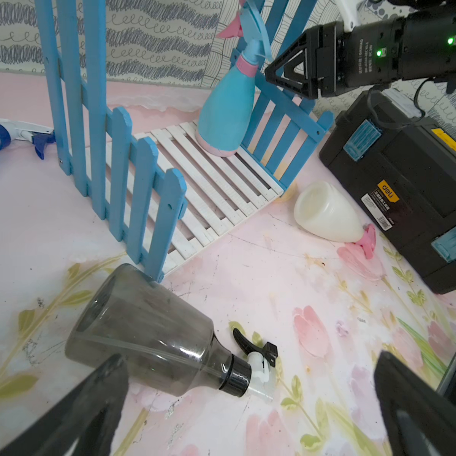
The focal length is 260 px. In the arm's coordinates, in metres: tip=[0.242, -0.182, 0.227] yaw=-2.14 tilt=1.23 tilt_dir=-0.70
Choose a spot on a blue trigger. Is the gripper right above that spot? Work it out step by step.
Blue trigger: at (41, 138)
Where the gripper would land: (171, 428)
Offset right in the image ≈ -0.230 m
Offset up in the image ≈ 0.273 m
Image right, in the arm's axes = (cos(yaw), sin(yaw)) = (cos(-2.14), sin(-2.14)) = (-0.539, -0.842)
Image up, in the arm's axes = (-sin(yaw), cos(yaw)) = (0.842, -0.539)
Move = offset right × image right + offset up × image up = -0.230 × (-0.539, -0.842) + 0.273 × (0.842, -0.539) = (0.354, 0.047) m
New position = tip + move = (0.242, -0.182) + (0.354, 0.047) = (0.596, -0.135) m
Distance to move = √(0.354² + 0.047²) = 0.357 m
Lined up (within 0.02 m)? 0.357 ≥ 0.02, so no
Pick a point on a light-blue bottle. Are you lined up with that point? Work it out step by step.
Light-blue bottle: at (224, 119)
Where the gripper would land: (171, 428)
Offset right in the image ≈ -0.007 m (measured parallel to the ground, though from here the point appears right of the landing spot)
Offset up in the image ≈ 0.359 m
Image right, in the arm's axes = (cos(yaw), sin(yaw)) = (cos(-2.14), sin(-2.14)) = (-0.539, -0.842)
Image up, in the arm's axes = (-sin(yaw), cos(yaw)) = (0.842, -0.539)
Move = offset right × image right + offset up × image up = -0.007 × (-0.539, -0.842) + 0.359 × (0.842, -0.539) = (0.306, -0.188) m
New position = tip + move = (0.242, -0.182) + (0.306, -0.188) = (0.548, -0.370) m
Distance to move = √(0.306² + (-0.188)²) = 0.359 m
Lined up (within 0.02 m)? 0.359 ≥ 0.02, so no
